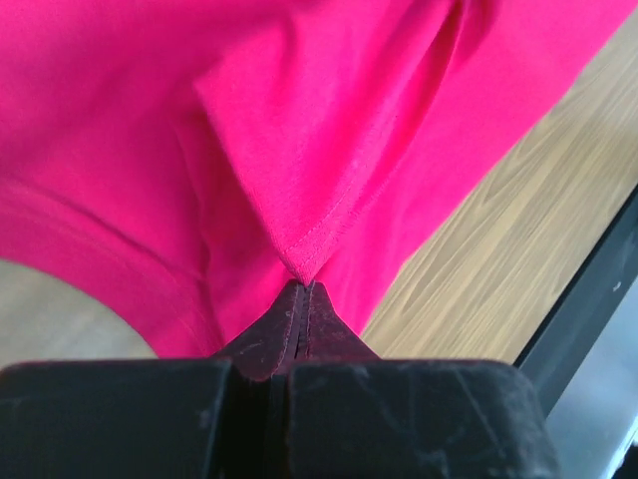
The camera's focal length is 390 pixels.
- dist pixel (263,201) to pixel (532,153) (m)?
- My estimate is 0.235 metres.
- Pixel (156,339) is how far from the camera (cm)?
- Depth: 16.7 centimetres.
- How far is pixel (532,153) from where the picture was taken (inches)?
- 11.6 inches or so.
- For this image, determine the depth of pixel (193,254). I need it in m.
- 0.166 metres.
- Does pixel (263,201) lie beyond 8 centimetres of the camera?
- Yes.
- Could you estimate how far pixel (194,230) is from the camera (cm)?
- Around 16.4 centimetres.
